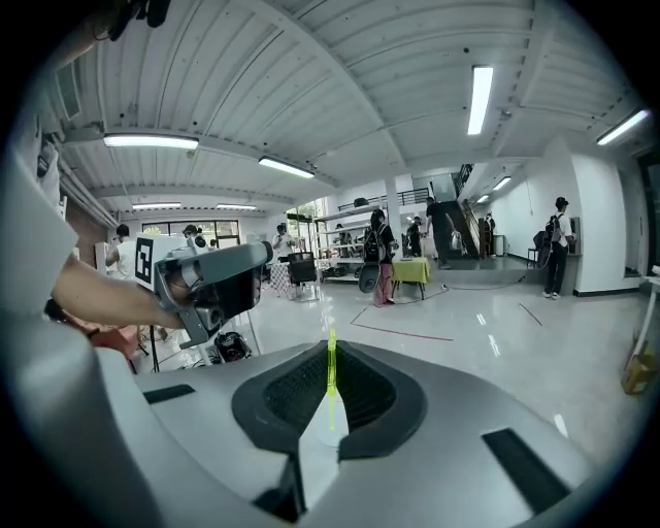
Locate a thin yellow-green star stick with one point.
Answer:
(330, 385)

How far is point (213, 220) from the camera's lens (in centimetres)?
491.9

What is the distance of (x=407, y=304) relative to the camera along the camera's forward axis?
8.028ft

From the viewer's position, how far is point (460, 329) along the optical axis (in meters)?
1.488

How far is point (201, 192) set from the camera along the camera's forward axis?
10.125 feet

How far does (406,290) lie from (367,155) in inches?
119.17

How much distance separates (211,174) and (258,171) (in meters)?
1.074

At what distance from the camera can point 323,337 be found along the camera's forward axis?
1.847m

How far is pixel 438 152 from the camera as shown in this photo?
2.559 meters

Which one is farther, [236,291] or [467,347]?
[467,347]

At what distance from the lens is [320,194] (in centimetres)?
462.2

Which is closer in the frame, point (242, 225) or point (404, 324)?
point (404, 324)

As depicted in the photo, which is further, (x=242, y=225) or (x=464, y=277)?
(x=242, y=225)

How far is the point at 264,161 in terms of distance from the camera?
216.7 cm

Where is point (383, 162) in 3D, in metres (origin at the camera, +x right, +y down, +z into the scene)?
(1.189, -2.424, 3.191)

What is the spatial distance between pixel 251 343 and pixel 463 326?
2.696 m

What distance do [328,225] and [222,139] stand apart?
4413 millimetres

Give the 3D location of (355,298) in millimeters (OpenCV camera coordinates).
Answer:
(455, 672, 3074)
